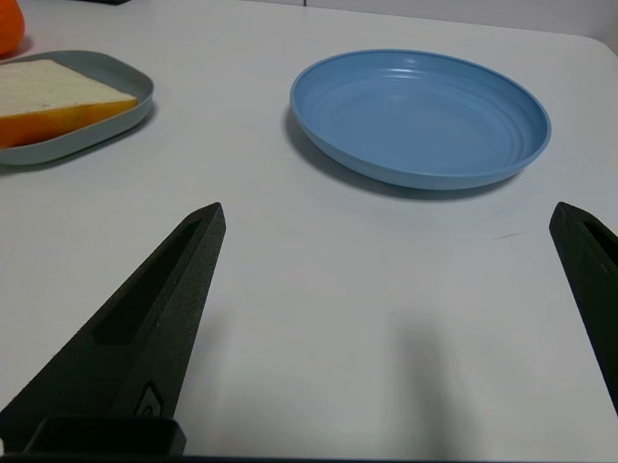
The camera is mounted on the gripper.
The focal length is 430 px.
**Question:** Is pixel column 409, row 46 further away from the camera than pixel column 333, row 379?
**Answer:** yes

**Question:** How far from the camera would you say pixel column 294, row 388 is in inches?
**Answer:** Somewhere near 7.8 in.

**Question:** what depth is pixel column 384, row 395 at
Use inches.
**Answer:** Around 7.7 in.

